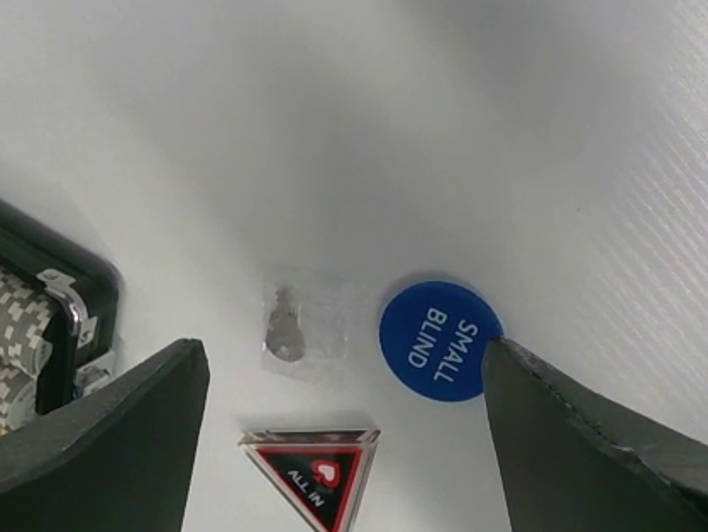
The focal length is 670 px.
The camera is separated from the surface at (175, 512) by 4.9 in.
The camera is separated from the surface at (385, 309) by 10.1 in.
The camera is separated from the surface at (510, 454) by 5.0 in.
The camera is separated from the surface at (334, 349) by 10.7 in.
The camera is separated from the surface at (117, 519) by 3.7 in.
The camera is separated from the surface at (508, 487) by 5.1 in.
